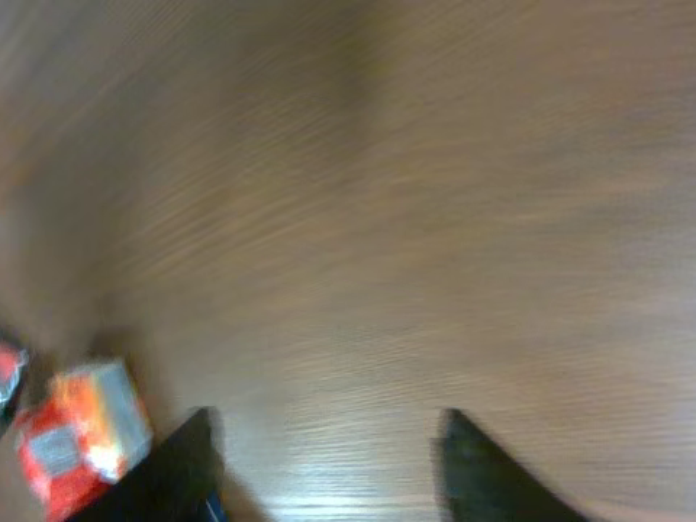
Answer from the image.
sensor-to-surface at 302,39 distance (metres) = 0.187
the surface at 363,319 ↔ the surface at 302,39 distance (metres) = 0.120
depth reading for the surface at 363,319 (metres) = 0.212
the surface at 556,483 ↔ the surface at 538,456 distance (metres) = 0.013
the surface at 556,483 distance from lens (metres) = 0.194
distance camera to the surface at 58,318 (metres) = 0.320
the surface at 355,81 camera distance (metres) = 0.182
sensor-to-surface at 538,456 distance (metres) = 0.194
